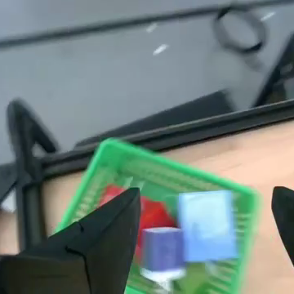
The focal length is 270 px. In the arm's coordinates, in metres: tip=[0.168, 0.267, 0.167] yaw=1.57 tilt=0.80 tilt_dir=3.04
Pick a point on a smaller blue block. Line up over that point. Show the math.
Smaller blue block: at (161, 250)
Spot straight below the gripper: (181, 233)
Error right in the picture ≈ -0.015 m
Error up in the picture ≈ -0.013 m
Picture right, in the arm's axes = (cos(yaw), sin(yaw)) = (cos(1.57), sin(1.57)) = (0.001, 1.000)
Picture up, in the arm's axes = (-sin(yaw), cos(yaw)) = (-1.000, 0.001)
Move = error right · picture right + error up · picture up = -0.015 · (0.001, 1.000) + (-0.013) · (-1.000, 0.001) = (0.013, -0.015) m
Goal = tip + move = (0.168, 0.267) + (0.013, -0.015) = (0.181, 0.252) m
Distance to move = √(0.013² + (-0.015)²) = 0.01985 m
Lined up already (within 0.02 m)? 0.01985 < 0.02, so yes
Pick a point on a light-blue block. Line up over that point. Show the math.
Light-blue block: at (205, 224)
Spot straight below the gripper: (181, 233)
Error right in the picture ≈ 0.020 m
Error up in the picture ≈ 0.007 m
Picture right, in the arm's axes = (cos(yaw), sin(yaw)) = (cos(1.57), sin(1.57)) = (0.001, 1.000)
Picture up, in the arm's axes = (-sin(yaw), cos(yaw)) = (-1.000, 0.001)
Move = error right · picture right + error up · picture up = 0.020 · (0.001, 1.000) + 0.007 · (-1.000, 0.001) = (-0.007, 0.020) m
Goal = tip + move = (0.168, 0.267) + (-0.007, 0.020) = (0.161, 0.287) m
Distance to move = √((-0.007)² + 0.020²) = 0.021 m
Lined up already (within 0.02 m)? 0.021 ≥ 0.02, so no
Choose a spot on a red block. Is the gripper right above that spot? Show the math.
Red block: at (150, 216)
Spot straight below the gripper: (181, 233)
Error right in the picture ≈ -0.024 m
Error up in the picture ≈ 0.016 m
Picture right, in the arm's axes = (cos(yaw), sin(yaw)) = (cos(1.57), sin(1.57)) = (0.001, 1.000)
Picture up, in the arm's axes = (-sin(yaw), cos(yaw)) = (-1.000, 0.001)
Move = error right · picture right + error up · picture up = -0.024 · (0.001, 1.000) + 0.016 · (-1.000, 0.001) = (-0.016, -0.024) m
Goal = tip + move = (0.168, 0.267) + (-0.016, -0.024) = (0.152, 0.243) m
Distance to move = √((-0.016)² + (-0.024)²) = 0.029 m
Lined up (within 0.02 m)? 0.029 ≥ 0.02, so no
